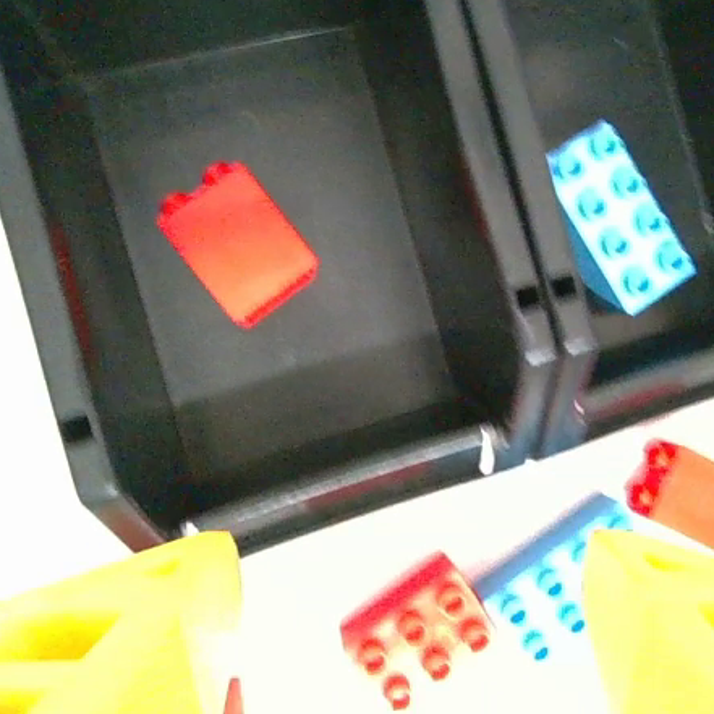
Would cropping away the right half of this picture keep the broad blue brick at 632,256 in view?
no
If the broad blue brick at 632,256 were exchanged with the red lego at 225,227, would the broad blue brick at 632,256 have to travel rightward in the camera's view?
no
